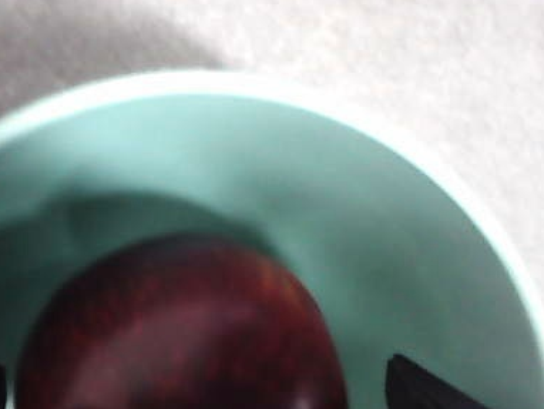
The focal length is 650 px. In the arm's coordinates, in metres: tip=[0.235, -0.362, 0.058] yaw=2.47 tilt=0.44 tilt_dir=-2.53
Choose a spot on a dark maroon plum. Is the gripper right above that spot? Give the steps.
Dark maroon plum: at (181, 401)
Going straight down, the gripper lands at: (203, 377)
Gap right in the image ~ -0.006 m
Gap up in the image ~ 0.001 m
Image right, in the arm's axes = (cos(yaw), sin(yaw)) = (cos(2.47), sin(2.47)) = (-0.783, 0.622)
Image up, in the arm's axes = (-sin(yaw), cos(yaw)) = (-0.622, -0.783)
Move = gap right * image right + gap up * image up = -0.006 * (-0.783, 0.622) + 0.001 * (-0.622, -0.783) = (0.004, -0.005) m
Target = tip + move = (0.235, -0.362) + (0.004, -0.005) = (0.239, -0.367) m
Distance to move = sqrt(0.004**2 + (-0.005)**2) = 0.006 m
Lined up (within 0.02 m)? 0.006 < 0.02, so yes
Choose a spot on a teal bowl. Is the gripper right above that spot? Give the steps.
Teal bowl: at (202, 150)
Going straight down, the gripper lands at: (203, 377)
Gap right in the image ~ 0.001 m
Gap up in the image ~ 0.044 m
Image right, in the arm's axes = (cos(yaw), sin(yaw)) = (cos(2.47), sin(2.47)) = (-0.783, 0.622)
Image up, in the arm's axes = (-sin(yaw), cos(yaw)) = (-0.622, -0.783)
Move = gap right * image right + gap up * image up = 0.001 * (-0.783, 0.622) + 0.044 * (-0.622, -0.783) = (-0.028, -0.034) m
Target = tip + move = (0.235, -0.362) + (-0.028, -0.034) = (0.207, -0.396) m
Distance to move = sqrt((-0.028)**2 + (-0.034)**2) = 0.044 m
Lined up (within 0.02 m)? 0.044 >= 0.02, so no
